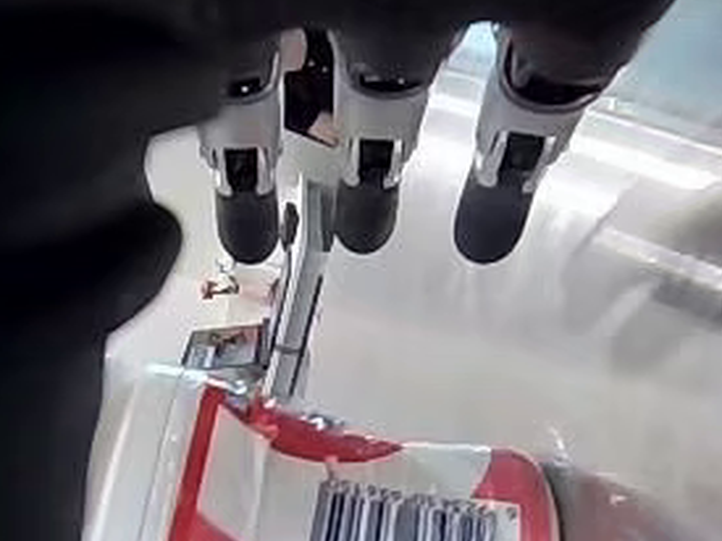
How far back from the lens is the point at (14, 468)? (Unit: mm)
Close to 56mm.
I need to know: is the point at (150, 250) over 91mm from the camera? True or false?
False.
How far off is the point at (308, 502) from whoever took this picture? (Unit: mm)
The depth is 156mm.
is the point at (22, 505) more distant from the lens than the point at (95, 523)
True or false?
False.
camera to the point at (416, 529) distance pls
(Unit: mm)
Approximately 161mm.
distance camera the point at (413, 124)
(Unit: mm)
170mm, roughly.
